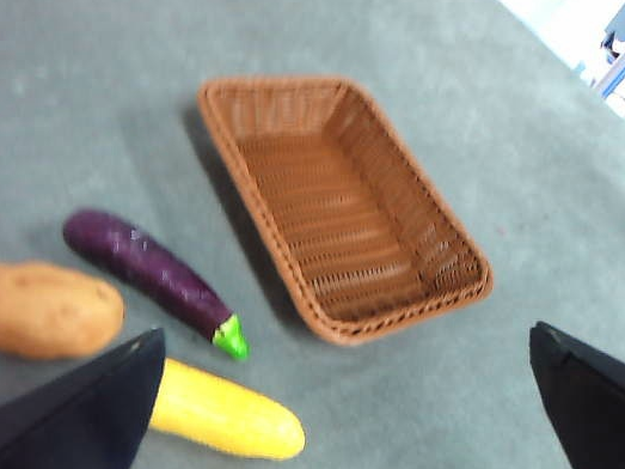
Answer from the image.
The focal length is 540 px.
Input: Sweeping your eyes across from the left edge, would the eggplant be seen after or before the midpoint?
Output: before
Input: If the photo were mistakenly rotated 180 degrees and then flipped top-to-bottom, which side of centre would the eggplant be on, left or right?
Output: right
